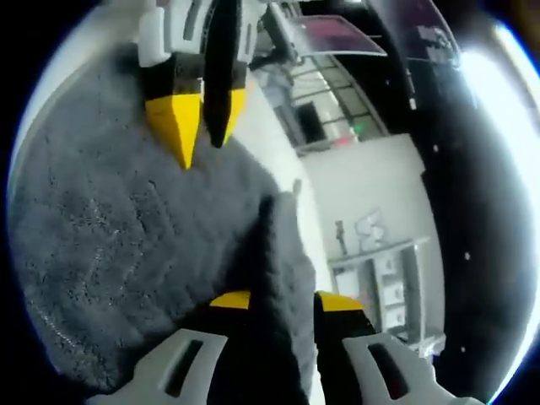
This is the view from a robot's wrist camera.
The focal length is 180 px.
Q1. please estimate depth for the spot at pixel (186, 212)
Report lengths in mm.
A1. About 84 millimetres.

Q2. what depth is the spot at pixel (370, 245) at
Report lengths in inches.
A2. About 95.9 inches.

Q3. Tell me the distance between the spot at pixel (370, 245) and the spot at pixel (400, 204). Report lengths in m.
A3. About 0.821 metres.

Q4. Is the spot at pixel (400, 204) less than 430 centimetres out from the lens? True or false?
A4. True.

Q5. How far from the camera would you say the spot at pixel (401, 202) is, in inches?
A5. About 93.7 inches.

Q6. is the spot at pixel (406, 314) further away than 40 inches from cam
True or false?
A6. True.

